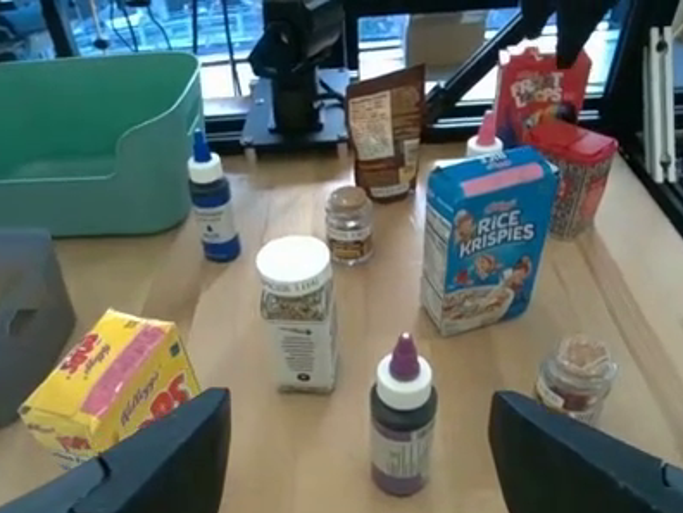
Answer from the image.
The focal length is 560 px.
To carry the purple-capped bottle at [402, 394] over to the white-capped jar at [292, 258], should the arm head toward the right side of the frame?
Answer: No
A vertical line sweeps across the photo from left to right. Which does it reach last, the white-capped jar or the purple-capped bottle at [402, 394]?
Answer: The purple-capped bottle
